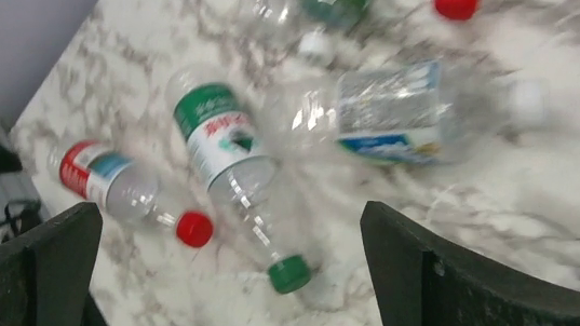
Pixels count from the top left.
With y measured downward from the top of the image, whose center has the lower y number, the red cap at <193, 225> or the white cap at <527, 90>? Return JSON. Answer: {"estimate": "the white cap"}
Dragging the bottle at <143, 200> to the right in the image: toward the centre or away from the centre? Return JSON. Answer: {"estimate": "toward the centre"}
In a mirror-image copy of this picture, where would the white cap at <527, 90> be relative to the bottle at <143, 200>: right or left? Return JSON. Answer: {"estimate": "left"}
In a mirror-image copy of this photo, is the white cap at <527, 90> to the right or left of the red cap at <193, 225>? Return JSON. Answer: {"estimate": "left"}
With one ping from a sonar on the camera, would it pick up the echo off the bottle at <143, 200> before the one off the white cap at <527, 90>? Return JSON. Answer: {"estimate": "no"}
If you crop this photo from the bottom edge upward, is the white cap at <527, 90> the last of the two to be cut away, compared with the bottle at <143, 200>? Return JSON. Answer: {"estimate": "yes"}
